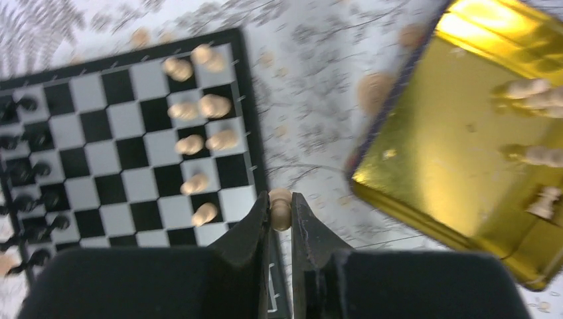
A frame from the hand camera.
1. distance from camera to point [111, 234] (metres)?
0.289 metres
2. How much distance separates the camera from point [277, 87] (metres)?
0.266 metres
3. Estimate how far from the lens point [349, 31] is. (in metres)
0.252 metres
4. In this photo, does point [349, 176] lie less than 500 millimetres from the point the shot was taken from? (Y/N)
Y
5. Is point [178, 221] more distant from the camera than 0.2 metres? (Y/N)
Y
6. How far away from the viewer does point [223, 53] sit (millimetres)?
252 millimetres
